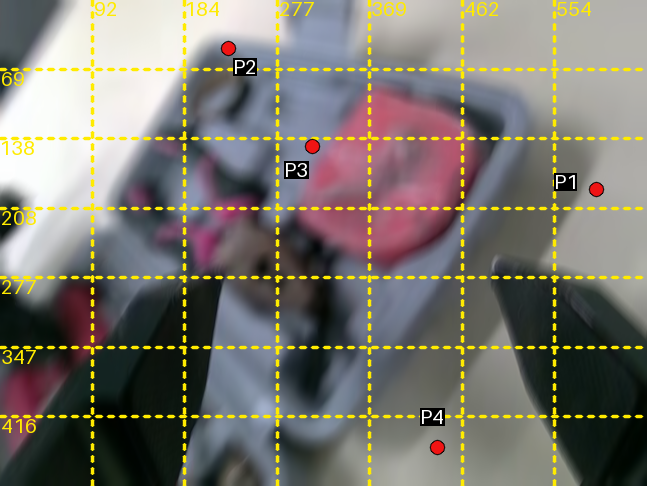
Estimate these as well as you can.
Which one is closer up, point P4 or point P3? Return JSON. {"answer": "point P4"}
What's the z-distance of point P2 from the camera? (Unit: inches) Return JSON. {"answer_in": 9}
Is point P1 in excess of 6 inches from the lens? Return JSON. {"answer": false}
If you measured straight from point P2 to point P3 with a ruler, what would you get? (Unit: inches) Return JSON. {"answer_in": 4}
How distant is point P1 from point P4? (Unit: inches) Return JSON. {"answer_in": 3}
